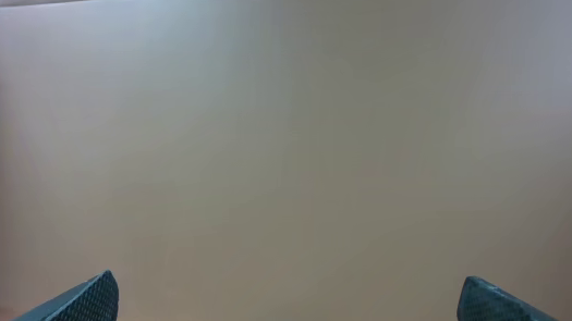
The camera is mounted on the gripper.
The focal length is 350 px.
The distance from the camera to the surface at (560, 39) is 54.9 centimeters.
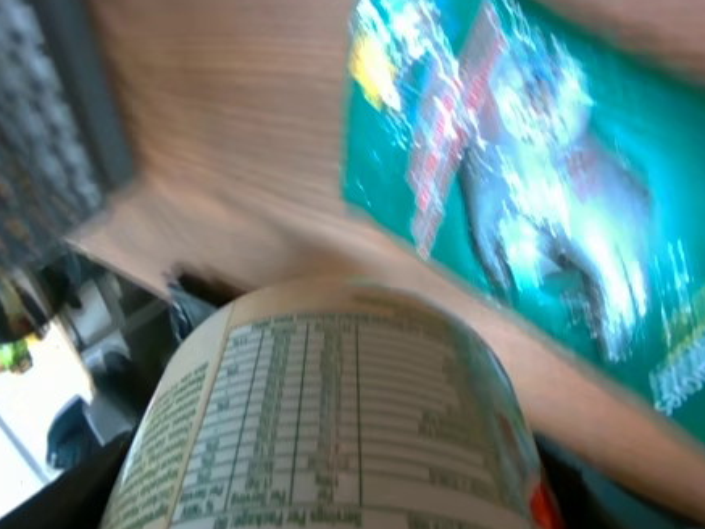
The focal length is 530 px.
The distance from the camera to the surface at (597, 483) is 7.3 centimeters.
